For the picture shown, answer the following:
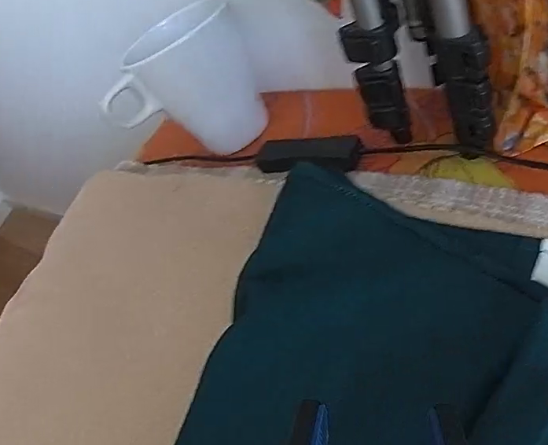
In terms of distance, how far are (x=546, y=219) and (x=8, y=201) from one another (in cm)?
161.3

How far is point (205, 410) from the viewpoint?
0.196 meters

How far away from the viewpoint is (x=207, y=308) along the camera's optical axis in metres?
0.246

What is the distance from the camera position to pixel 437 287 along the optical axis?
186 mm

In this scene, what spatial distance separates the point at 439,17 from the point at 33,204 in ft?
4.378

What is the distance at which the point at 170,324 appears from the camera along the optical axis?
252mm

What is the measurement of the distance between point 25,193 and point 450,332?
1.301 metres

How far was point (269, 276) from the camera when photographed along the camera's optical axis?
222mm

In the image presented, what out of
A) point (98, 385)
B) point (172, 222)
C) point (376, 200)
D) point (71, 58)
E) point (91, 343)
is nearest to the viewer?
point (376, 200)

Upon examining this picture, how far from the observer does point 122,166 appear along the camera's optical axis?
410mm

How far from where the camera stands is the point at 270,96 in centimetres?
38.5

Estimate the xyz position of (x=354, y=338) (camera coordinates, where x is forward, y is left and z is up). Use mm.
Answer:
(187, -32, -46)

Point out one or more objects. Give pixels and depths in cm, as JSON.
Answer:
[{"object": "folded teal sleeve", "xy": [390, 318], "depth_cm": 18.6}, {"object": "white mug", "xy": [204, 74], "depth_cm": 29.9}]

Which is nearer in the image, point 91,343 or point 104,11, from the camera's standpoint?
point 91,343

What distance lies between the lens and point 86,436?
23.1cm

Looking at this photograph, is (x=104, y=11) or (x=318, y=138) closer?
(x=318, y=138)

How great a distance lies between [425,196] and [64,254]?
0.277 m

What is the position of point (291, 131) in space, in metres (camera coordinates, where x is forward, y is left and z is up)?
(0.339, -0.011, 0.064)
